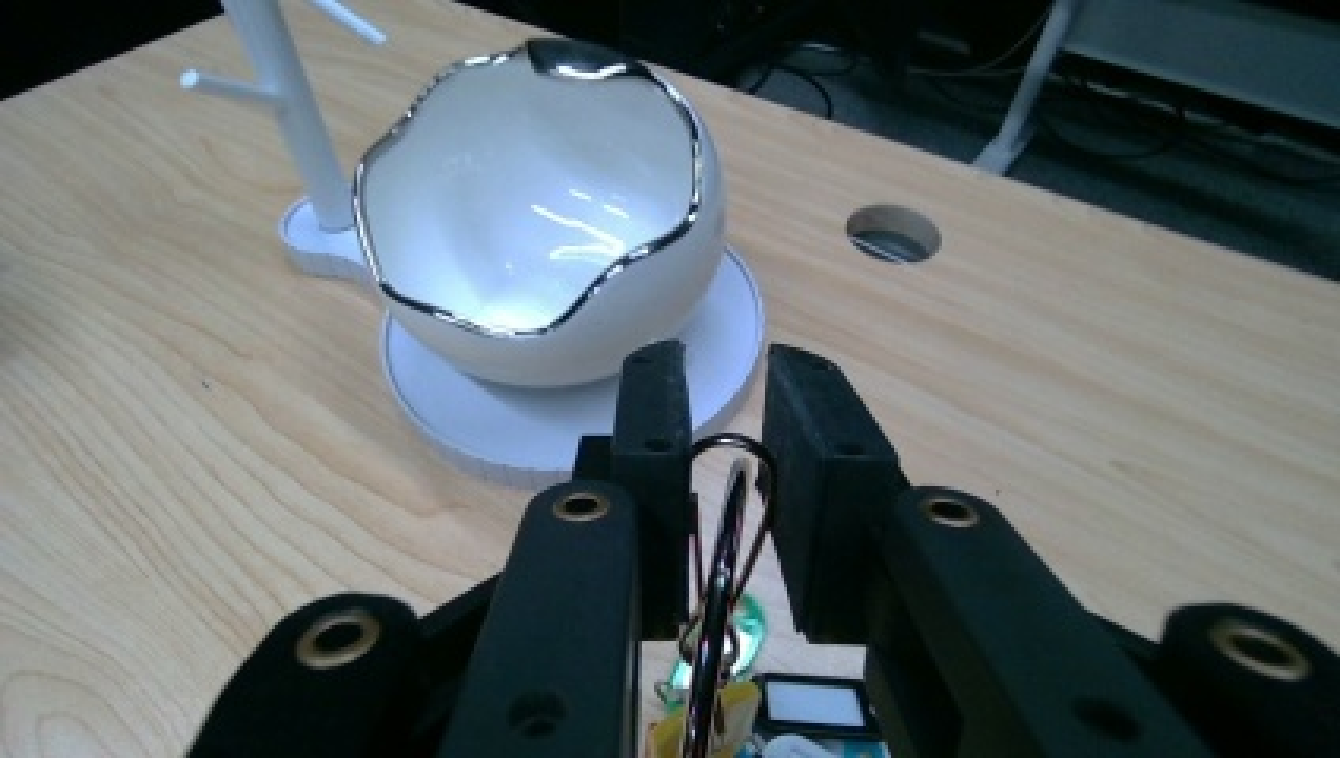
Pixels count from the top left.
Input: Determine whether the bowl is narrower than 22cm. (Y/N)
Output: Y
